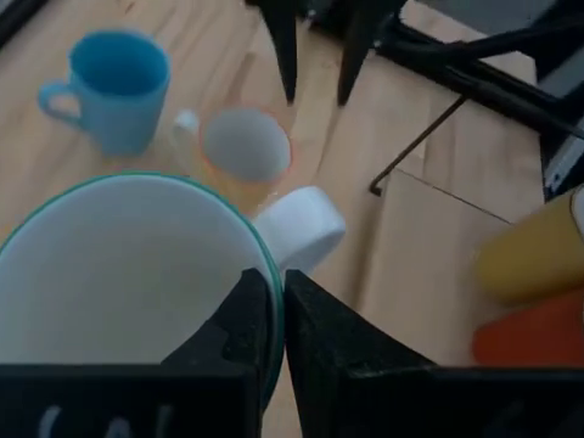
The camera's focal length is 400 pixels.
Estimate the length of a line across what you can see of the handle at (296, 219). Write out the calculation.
True size ≈ 2.5 cm
Opposite edges: (283, 197), (321, 261)
Size in the image = √((321 - 283)² + (261 - 197)²) = 74 px
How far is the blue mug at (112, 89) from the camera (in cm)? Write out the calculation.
True size ≈ 10.8 cm
Opposite edges: (85, 130), (148, 38)
Size in the image = √((148 - 85)² + (130 - 38)²) = 112 px
Depth = focal length × true size / size in the image = 400 × 10.8 / 112 = 38.6 cm
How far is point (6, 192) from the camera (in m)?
0.371
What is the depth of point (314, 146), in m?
0.495
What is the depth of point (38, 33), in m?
0.458
